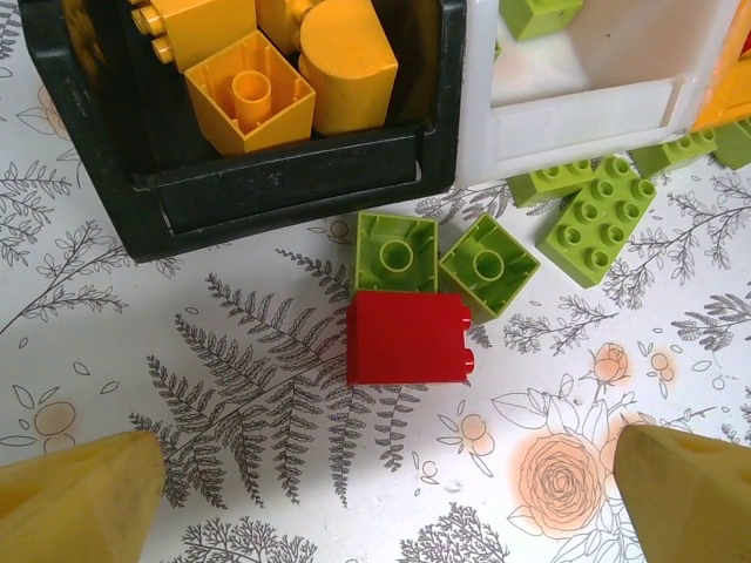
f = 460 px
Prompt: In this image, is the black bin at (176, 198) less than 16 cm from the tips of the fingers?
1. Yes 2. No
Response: 1

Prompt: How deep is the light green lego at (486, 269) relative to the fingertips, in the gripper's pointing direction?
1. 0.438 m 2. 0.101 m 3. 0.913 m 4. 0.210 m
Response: 2

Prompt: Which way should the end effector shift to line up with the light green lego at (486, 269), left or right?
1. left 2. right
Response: 2

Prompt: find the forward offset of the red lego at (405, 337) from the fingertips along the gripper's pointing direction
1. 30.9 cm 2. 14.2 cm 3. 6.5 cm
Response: 3

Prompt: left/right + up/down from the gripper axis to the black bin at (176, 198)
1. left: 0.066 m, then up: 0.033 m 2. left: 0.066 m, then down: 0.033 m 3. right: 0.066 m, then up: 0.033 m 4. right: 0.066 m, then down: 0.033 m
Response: 1

